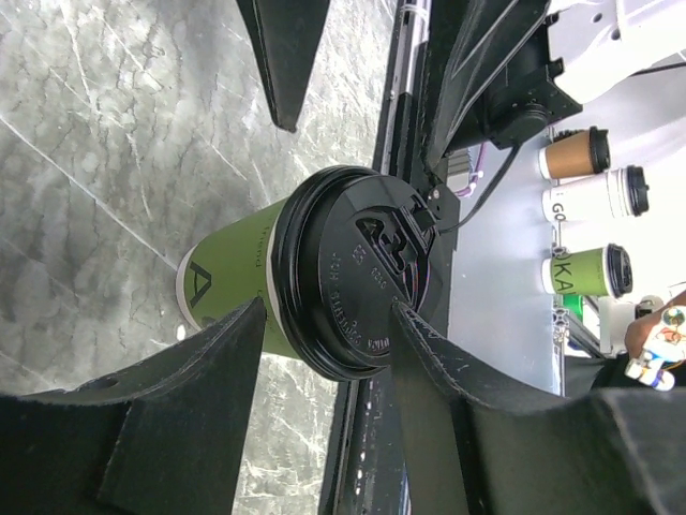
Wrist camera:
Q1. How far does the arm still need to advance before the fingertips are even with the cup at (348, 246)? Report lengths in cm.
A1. 2.0 centimeters

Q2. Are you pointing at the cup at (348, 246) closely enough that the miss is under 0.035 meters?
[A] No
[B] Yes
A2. B

